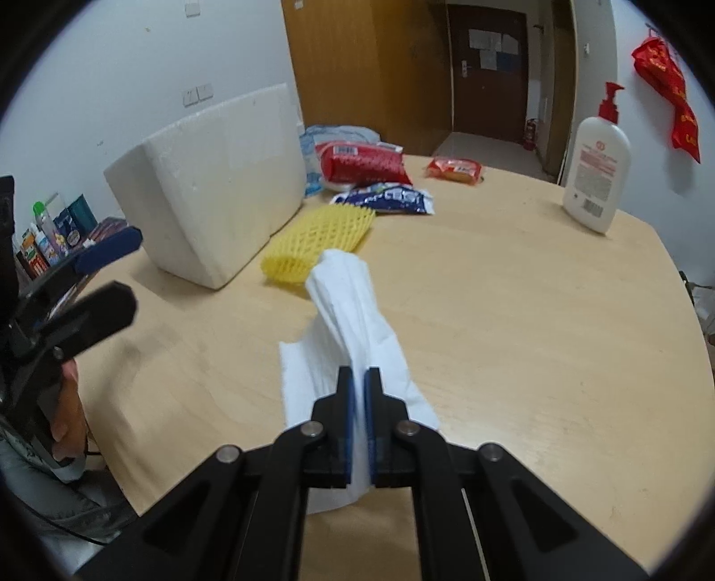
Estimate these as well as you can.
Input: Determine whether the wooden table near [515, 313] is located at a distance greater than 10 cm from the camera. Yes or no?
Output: Yes.
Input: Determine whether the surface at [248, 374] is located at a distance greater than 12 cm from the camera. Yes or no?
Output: Yes.
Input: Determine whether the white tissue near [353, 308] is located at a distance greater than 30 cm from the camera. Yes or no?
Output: No.
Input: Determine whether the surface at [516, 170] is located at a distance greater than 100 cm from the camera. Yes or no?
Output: Yes.
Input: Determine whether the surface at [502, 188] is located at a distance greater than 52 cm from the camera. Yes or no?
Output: No.
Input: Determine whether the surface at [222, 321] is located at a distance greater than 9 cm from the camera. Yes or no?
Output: Yes.
